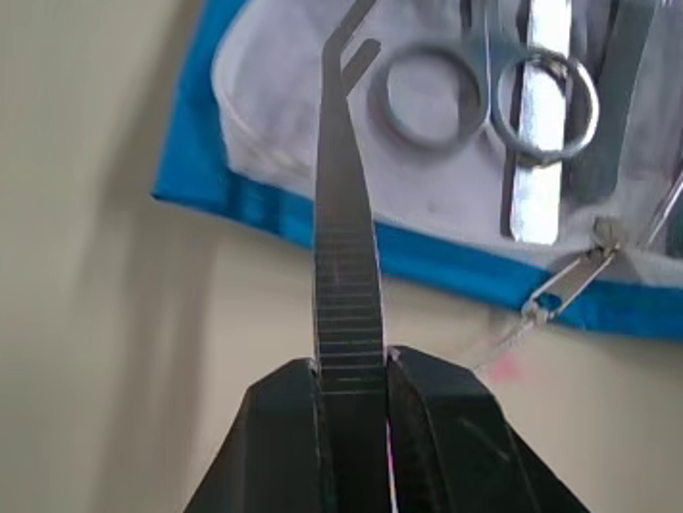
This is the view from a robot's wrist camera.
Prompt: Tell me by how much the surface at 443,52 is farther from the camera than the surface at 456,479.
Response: approximately 10.5 cm

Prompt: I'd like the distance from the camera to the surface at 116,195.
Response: approximately 16.3 cm

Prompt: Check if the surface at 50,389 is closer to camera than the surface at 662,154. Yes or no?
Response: yes

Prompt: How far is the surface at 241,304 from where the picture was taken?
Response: approximately 15.8 cm

